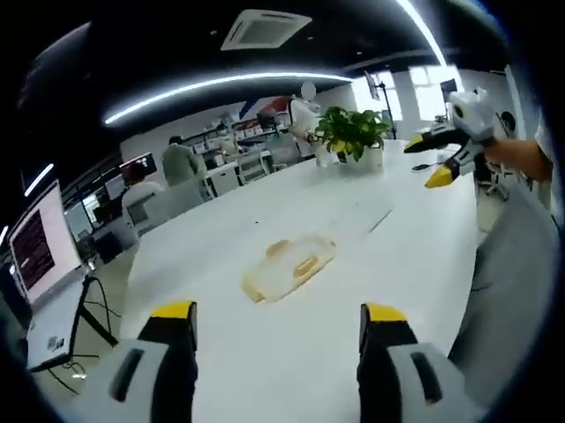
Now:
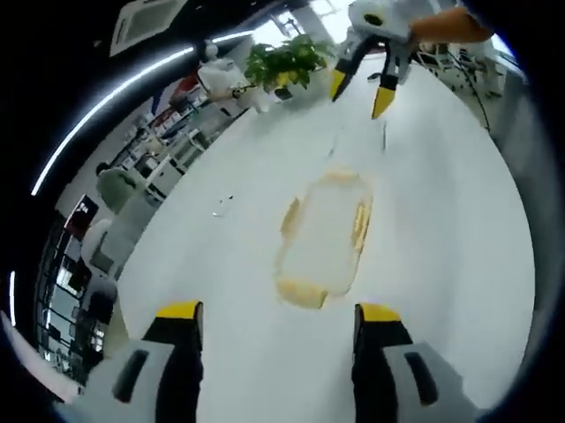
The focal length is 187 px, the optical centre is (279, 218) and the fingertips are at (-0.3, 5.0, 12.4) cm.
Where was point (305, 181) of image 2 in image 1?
[301, 231]
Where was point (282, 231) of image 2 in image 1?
[267, 252]
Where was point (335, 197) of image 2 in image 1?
[311, 250]
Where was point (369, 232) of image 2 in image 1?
[314, 277]
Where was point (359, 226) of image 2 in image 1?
[305, 269]
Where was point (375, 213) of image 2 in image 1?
[325, 269]
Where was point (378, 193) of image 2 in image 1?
[337, 258]
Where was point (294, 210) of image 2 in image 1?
[282, 244]
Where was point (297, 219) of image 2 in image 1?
[282, 251]
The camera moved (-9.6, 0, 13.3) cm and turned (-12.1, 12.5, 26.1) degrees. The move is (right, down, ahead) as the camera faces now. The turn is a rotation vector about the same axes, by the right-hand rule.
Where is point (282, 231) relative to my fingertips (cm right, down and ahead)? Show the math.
Match in image 1: (267, 252)
Lens distortion: small
With the camera's turn undone = (267, 252) rotated by (12.1, -12.5, -26.1) degrees = (234, 225)
Shift in x = 234 − 282 = -48 px
Pixels from centre = 234 − 279 = -45 px
Depth = (focal length × move right − pixels from centre × move ahead) / shift = (187 × (-9.6) − (-45) × 13.3) / (-48) = (-1795.2 − (-598.5)) / (-48) = -1196.7 / (-48) = 24.9 cm
Right of the camera = (x − centre x) × depth / focal length = (282 − 279) × 24.9 / 187 = 0.4 cm
Down from the camera = (y − centre y) × depth / focal length = (231 − 218) × 24.9 / 187 = 1.7 cm
Offset = (right, down, depth) − fingertips = (0.4, 1.7, 24.9) − (-0.3, 5.0, 12.4) = (0.7, -3.3, 12.5) cm
Between the fingers? no
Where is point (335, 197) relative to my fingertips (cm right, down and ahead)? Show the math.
Match in image 1: (311, 250)
Lens distortion: small
With the camera's turn undone = (311, 250) rotated by (12.1, -12.5, -26.1) degrees = (273, 203)
Shift in x = 273 − 335 = -62 px
Pixels from centre = 273 − 279 = -6 px
Depth = (focal length × move right − pixels from centre × move ahead) / shift = (187 × (-9.6) − (-6) × 13.3) / (-62) = (-1795.2 − (-79.8)) / (-62) = -1715.4 / (-62) = 27.7 cm
Right of the camera ≈ 8.7 cm
Down from the camera ≈ -3.2 cm
Offset = (right, down, depth) − fingertips = (8.7, -3.2, 27.7) − (-0.3, 5.0, 12.4) = (9.0, -8.2, 15.3) cm
Between the fingers? no
